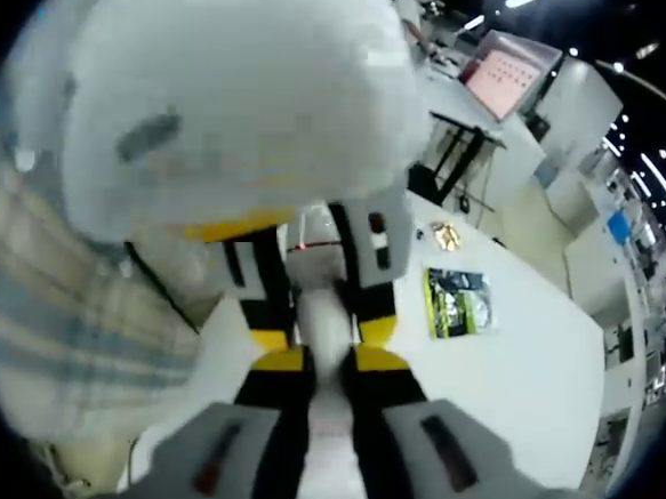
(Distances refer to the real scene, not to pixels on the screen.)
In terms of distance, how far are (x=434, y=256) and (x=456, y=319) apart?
0.117 meters

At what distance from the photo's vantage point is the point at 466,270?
392 millimetres

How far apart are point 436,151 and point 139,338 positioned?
1991 millimetres

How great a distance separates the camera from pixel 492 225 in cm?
166.2

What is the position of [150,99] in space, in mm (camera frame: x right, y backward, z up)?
(-45, -37, 36)

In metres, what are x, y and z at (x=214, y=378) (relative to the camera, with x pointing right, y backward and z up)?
(-0.139, -0.227, -0.154)

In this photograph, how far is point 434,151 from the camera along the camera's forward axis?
1.617 m

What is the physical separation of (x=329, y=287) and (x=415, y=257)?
282mm

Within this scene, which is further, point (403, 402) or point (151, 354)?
point (151, 354)

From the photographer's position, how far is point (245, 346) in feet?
0.843

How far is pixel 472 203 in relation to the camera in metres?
1.730

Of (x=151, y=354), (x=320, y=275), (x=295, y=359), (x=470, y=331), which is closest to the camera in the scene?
(x=295, y=359)

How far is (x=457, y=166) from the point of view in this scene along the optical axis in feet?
2.035

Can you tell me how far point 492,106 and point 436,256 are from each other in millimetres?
343

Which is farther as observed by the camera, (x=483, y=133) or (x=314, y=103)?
(x=483, y=133)

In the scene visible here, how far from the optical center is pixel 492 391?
0.275 metres

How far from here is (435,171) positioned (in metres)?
1.521

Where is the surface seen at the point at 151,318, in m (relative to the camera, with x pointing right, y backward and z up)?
(-0.161, -0.161, -0.063)

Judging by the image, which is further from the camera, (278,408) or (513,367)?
(513,367)

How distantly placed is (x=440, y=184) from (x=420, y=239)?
1.590 meters

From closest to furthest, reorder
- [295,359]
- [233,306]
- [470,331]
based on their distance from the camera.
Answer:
[295,359] → [233,306] → [470,331]

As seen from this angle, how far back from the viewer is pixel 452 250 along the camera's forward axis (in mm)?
409

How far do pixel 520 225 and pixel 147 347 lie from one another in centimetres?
260.6
